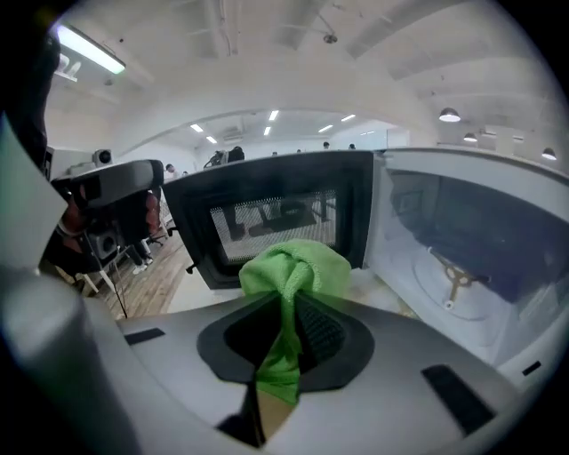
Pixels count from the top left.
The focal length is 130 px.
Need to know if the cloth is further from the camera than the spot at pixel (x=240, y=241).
No.
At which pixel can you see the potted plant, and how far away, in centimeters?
I can't answer that: there isn't a potted plant in the photo.
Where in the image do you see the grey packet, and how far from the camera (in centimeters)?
I don't see the grey packet anywhere in the frame.
